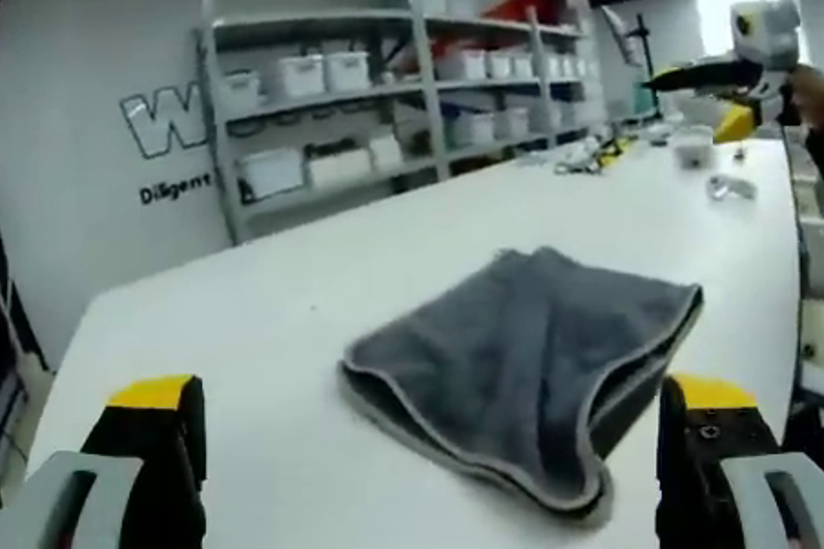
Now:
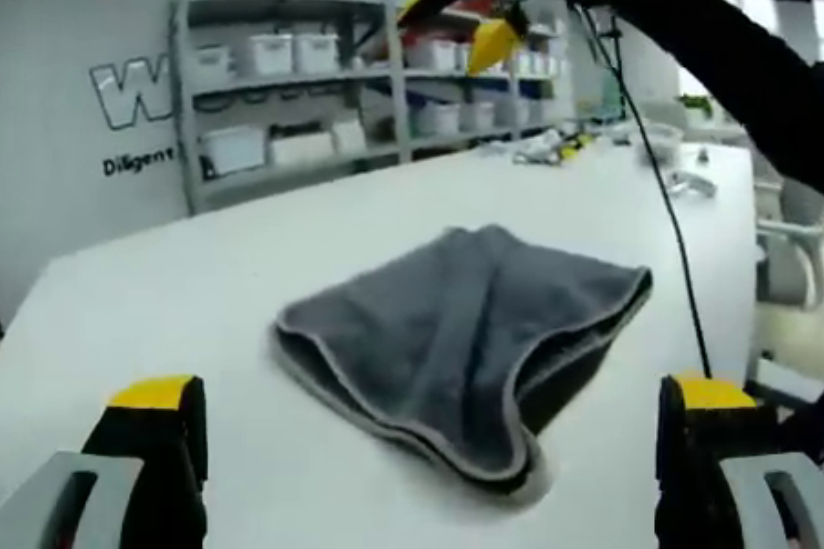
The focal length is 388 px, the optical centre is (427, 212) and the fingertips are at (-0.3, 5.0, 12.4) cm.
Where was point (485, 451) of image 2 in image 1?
[562, 482]
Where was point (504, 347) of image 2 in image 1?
[570, 377]
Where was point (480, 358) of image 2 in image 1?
[548, 389]
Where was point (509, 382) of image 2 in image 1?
[582, 414]
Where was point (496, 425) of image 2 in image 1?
[571, 457]
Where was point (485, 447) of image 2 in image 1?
[561, 478]
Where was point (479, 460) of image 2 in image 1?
[557, 491]
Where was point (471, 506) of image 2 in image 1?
[546, 533]
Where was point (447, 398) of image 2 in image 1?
[524, 433]
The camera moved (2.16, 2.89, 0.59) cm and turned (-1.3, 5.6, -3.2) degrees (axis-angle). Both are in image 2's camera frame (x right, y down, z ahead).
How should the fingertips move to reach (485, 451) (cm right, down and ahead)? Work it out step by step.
Match in image 1: (562, 482)
Lens distortion: too large to triangulate
Depth ≈ 19.0 cm
Right of the camera ≈ 3.3 cm
Down from the camera ≈ 13.7 cm
Offset = (right, down, depth) − fingertips = (3.3, 13.7, 19.0) − (-0.3, 5.0, 12.4) = (3.6, 8.7, 6.6) cm
Would closing now pinch that exact spot? no
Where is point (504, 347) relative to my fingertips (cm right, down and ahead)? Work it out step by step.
Match in image 1: (570, 377)
Lens distortion: too large to triangulate
Depth ≈ 31.0 cm
Right of the camera ≈ 6.4 cm
Down from the camera ≈ 11.4 cm
Offset = (right, down, depth) − fingertips = (6.4, 11.4, 31.0) − (-0.3, 5.0, 12.4) = (6.7, 6.4, 18.6) cm
Would closing now pinch that exact spot? no
